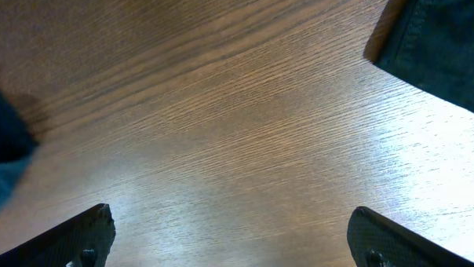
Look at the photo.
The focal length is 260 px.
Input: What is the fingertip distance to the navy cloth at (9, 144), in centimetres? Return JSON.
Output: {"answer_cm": 29.8}
